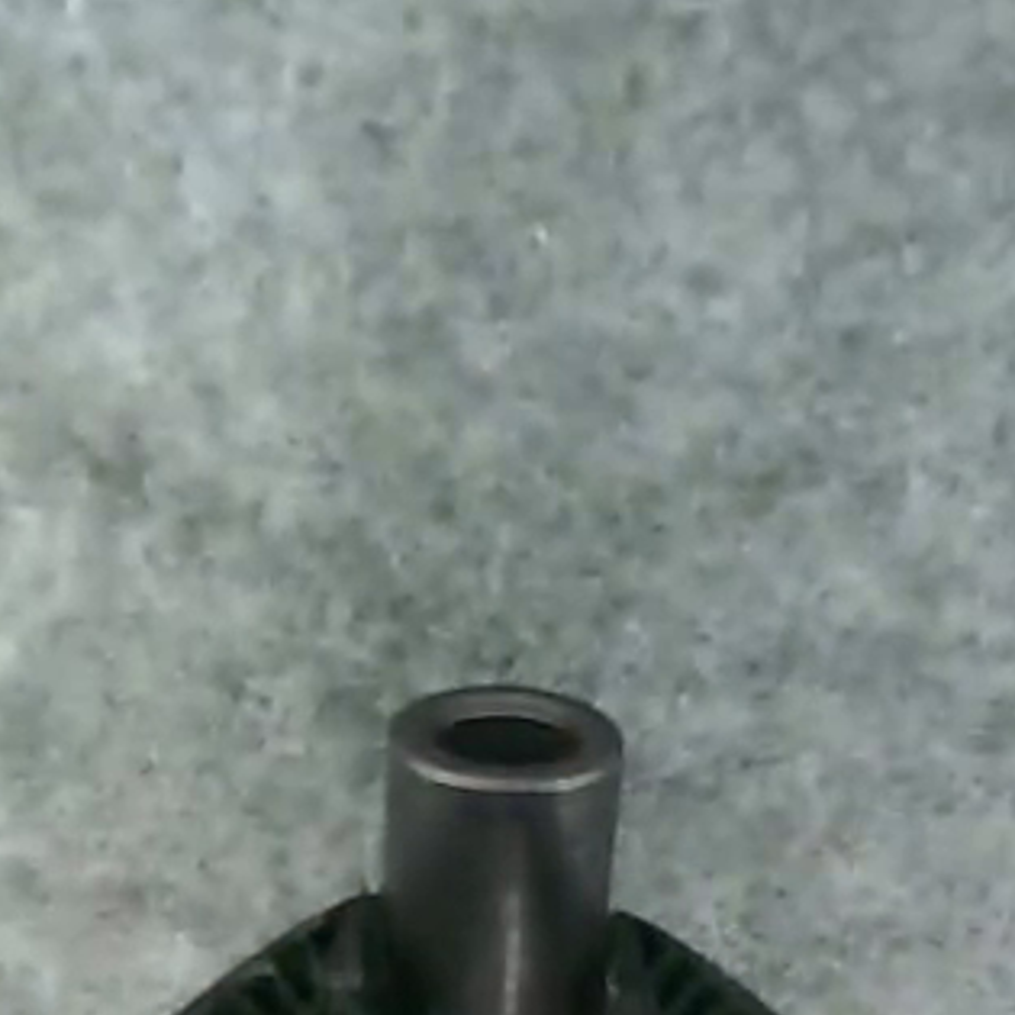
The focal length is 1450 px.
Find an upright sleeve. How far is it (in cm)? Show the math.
Position in the image: (501, 865)
Edges: (386, 914), (608, 929)
Apparent size = √((608 − 386)² + (929 − 914)²) = 223 px
True size ≈ 1.8 cm
Depth = focal length × true size / apparent size = 1450 × 1.8 / 223 = 11.7 cm
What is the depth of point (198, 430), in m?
0.13
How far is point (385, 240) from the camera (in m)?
0.13
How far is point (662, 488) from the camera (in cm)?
13.0
